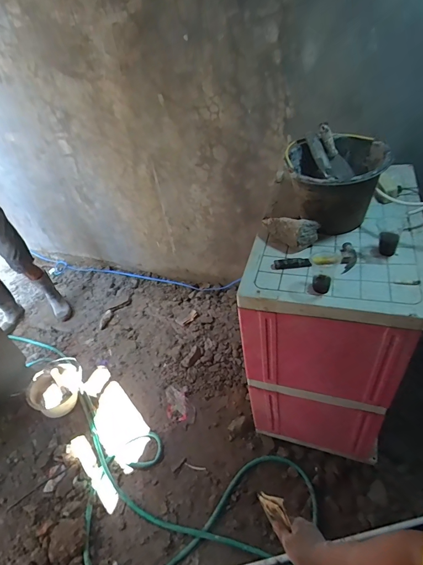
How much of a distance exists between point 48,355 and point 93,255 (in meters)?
0.833

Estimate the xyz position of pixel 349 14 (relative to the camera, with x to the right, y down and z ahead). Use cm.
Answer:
(43.5, -84.3, 106.2)

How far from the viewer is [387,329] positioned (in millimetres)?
818

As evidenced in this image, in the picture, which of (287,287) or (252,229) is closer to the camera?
(287,287)

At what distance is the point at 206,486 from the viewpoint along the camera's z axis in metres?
1.398

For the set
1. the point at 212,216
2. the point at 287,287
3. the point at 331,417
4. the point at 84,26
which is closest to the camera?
the point at 287,287

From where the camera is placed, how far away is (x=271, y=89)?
1.265m

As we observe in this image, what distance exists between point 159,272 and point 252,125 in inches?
48.52

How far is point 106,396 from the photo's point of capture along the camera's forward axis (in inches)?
68.07

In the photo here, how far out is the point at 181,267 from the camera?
2.211 metres

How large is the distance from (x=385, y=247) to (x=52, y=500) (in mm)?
1568

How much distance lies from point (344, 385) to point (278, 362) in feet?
0.705

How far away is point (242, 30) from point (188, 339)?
1428 millimetres

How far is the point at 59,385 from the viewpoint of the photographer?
5.321ft

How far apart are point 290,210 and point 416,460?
113.8 centimetres

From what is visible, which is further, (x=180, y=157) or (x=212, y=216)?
(x=212, y=216)

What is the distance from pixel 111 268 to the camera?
251.6 centimetres

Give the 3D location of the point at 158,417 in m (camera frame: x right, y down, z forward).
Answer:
(-0.252, 0.645, 1.613)

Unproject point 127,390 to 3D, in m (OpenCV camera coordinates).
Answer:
(-0.434, 0.557, 1.742)

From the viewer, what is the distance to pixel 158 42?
1321mm

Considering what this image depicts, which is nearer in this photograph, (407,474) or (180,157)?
(407,474)

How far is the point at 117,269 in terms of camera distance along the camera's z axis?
250.0 cm

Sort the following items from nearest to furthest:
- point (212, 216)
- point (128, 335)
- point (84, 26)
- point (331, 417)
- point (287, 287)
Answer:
point (287, 287)
point (331, 417)
point (84, 26)
point (212, 216)
point (128, 335)
